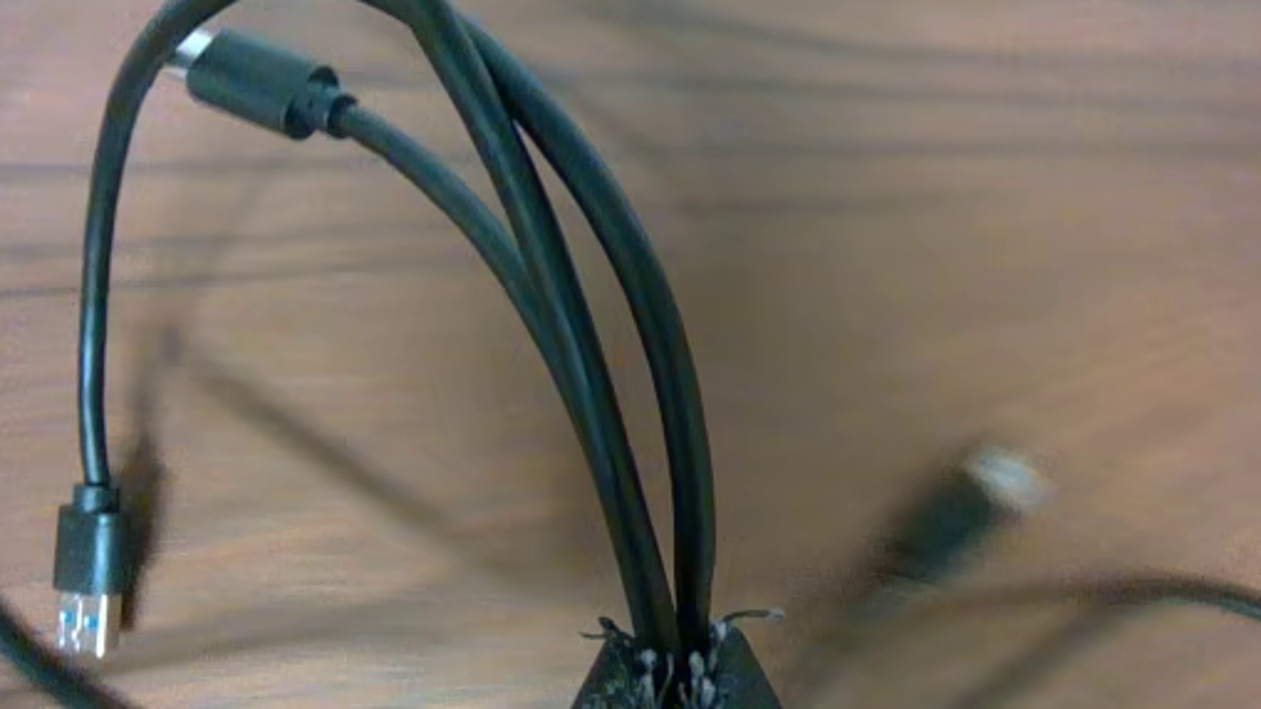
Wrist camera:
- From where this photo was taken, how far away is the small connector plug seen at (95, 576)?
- 6.6 in.
